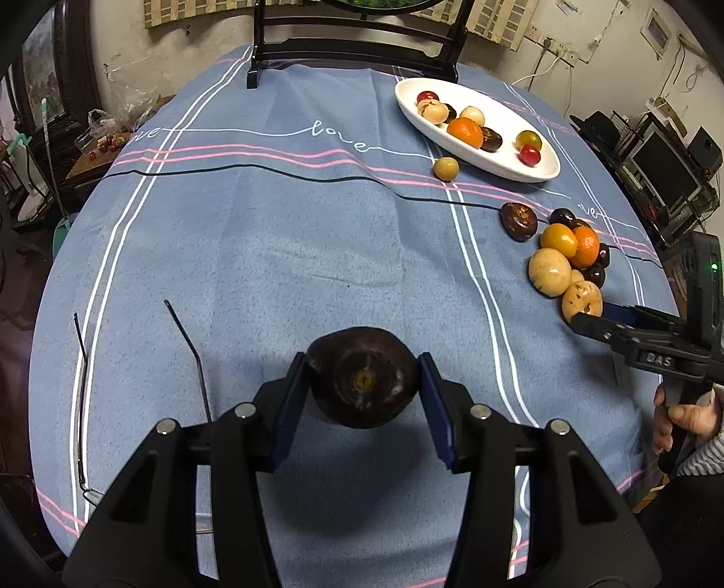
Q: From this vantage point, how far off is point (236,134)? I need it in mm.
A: 242
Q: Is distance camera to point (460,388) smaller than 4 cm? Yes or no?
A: no
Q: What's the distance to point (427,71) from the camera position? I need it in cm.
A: 39.5
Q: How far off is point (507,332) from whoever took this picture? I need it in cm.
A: 19.0
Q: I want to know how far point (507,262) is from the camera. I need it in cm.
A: 22.8
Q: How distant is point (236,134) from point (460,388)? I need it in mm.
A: 302
